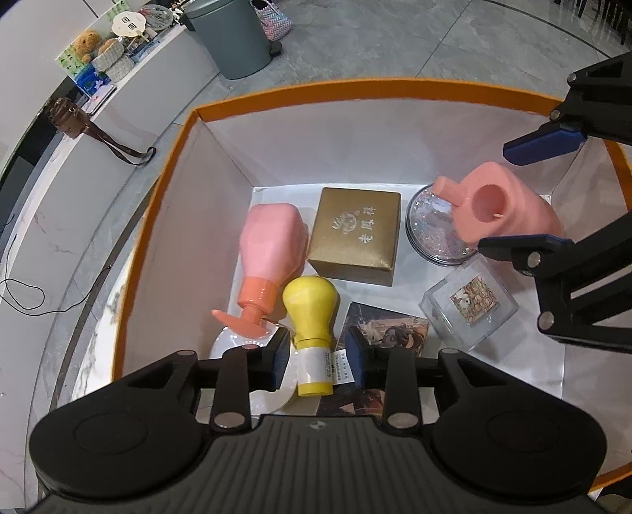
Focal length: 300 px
[request] Which way does the glittery round disc need to move, left or right, to be horizontally centred in the photo?
Options: left | right
[reply] left
[request] Against the dark picture box near (395,328), is the glittery round disc down or up in the picture?
Options: up | down
[reply] up
[request] is the gold box near (356,233) less than 0.1 meters across
Options: Yes | No
[reply] Yes
[request] To get to the glittery round disc, must the yellow bulb-shaped bottle near (310,301) move right or left in the picture?
Options: left | right
[reply] right
[request] Taking the pink container near (514,210) as the reference point, is the dark picture box near (395,328) to the right or to the left in the picture?
Options: left | right
[reply] left
